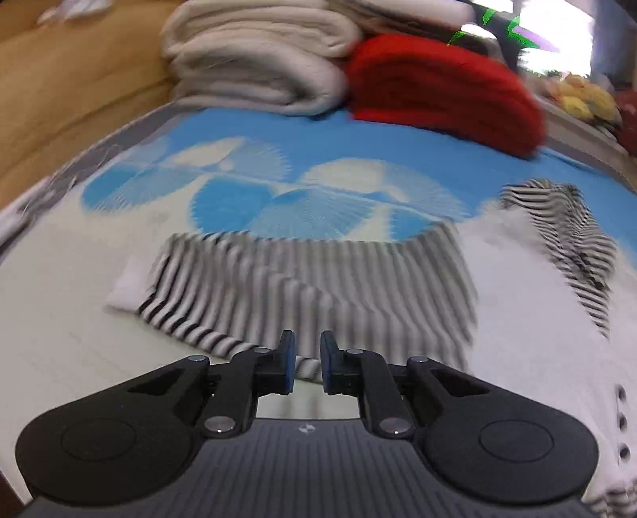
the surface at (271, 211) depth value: 0.405 metres.
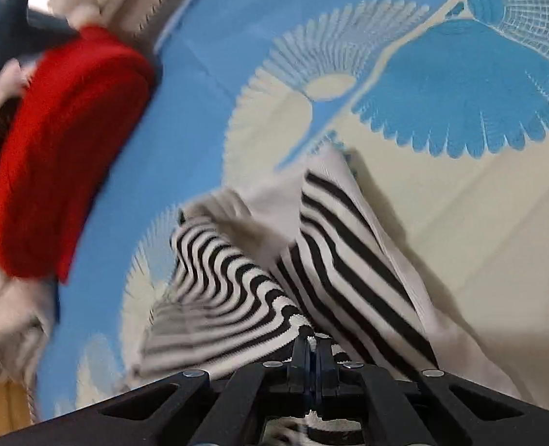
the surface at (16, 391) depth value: 0.972 metres.
